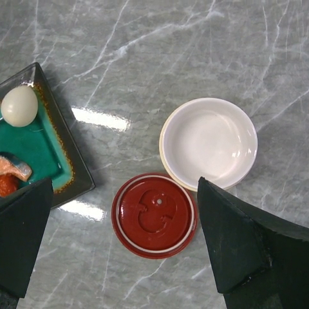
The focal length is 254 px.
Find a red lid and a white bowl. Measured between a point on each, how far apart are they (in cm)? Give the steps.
Red lid: at (154, 215), depth ≈ 35.7 cm
White bowl: at (208, 142), depth ≈ 33.5 cm
Gap in the image plane ≈ 12.3 cm
Depth gap = 35.7 - 33.5 = 2.2 cm
Distance = √(gap in the image plane² + depth gap²) = √(12.3² + 2.2²) = 12.5 cm
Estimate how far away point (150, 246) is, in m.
0.35
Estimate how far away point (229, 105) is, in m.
0.30
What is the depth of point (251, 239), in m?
0.08
